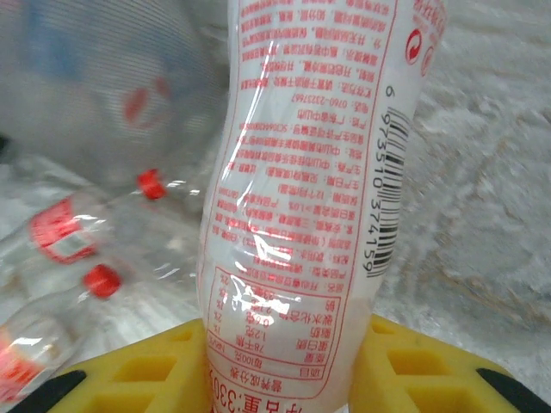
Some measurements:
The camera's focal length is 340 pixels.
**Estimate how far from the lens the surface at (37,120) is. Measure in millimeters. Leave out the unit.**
280

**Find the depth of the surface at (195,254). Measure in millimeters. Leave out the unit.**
328

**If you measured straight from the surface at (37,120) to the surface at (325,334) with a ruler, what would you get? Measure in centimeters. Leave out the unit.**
31.6

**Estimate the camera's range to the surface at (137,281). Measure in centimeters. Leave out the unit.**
33.5

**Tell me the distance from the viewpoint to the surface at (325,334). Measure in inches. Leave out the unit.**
2.6

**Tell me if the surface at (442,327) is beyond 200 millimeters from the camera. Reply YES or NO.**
YES

